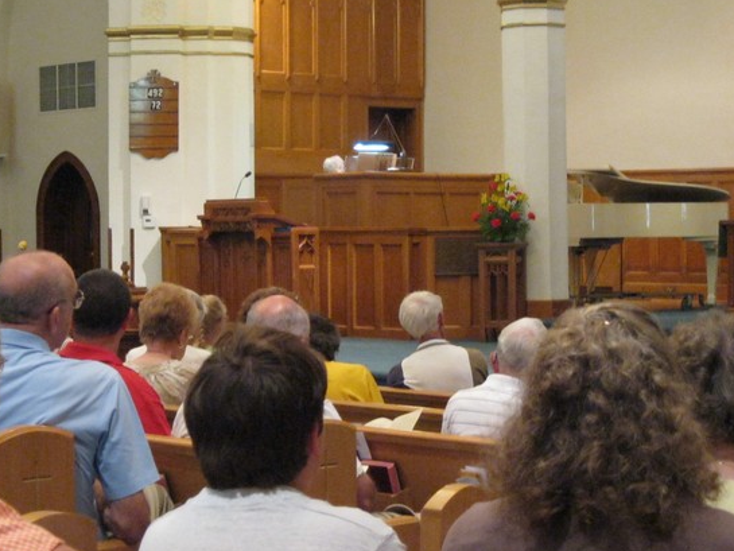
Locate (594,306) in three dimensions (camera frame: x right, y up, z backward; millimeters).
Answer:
(357, -49, -2274)

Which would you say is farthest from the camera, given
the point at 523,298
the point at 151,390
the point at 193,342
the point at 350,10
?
the point at 350,10

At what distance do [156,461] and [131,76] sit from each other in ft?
30.0

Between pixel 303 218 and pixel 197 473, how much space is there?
11171 mm

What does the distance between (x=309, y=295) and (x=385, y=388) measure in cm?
521

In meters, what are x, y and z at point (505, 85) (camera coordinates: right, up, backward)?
(1.12, 1.54, -11.75)

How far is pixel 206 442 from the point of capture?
2212 mm

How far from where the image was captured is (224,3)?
494 inches

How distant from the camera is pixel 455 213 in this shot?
11.9 metres

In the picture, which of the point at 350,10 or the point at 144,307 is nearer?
the point at 144,307

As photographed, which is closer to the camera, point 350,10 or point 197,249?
point 197,249

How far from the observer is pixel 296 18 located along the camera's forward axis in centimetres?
1484

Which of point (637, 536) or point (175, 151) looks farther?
point (175, 151)

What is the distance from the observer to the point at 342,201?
11666 millimetres

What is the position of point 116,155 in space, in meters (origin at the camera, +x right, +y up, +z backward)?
(-2.17, 1.04, -12.47)

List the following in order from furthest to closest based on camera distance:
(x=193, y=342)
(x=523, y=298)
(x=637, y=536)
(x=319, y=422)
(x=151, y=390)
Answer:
1. (x=523, y=298)
2. (x=193, y=342)
3. (x=151, y=390)
4. (x=319, y=422)
5. (x=637, y=536)

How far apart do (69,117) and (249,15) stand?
3169 mm

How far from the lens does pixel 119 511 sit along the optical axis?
3.16 metres

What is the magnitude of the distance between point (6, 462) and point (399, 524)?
0.92m

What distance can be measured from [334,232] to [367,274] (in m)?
0.43

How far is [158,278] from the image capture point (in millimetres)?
12293

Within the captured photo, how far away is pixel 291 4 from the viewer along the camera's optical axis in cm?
1479

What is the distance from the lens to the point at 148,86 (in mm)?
12259
